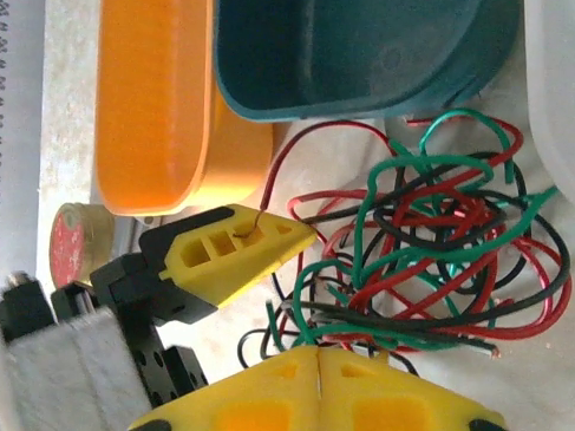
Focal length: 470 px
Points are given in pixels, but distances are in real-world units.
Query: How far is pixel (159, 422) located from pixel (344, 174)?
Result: ~22.7 cm
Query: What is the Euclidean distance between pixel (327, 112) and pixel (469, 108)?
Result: ~7.1 cm
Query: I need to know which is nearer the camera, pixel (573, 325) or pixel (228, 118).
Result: Pixel (573, 325)
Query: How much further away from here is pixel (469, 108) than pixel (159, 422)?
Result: ~15.0 cm
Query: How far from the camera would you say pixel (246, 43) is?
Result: ~27.1 cm
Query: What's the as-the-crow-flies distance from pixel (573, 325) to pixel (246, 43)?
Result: ~22.2 cm
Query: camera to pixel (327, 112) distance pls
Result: ~20.4 cm
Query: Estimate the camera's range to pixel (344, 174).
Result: ~28.1 cm
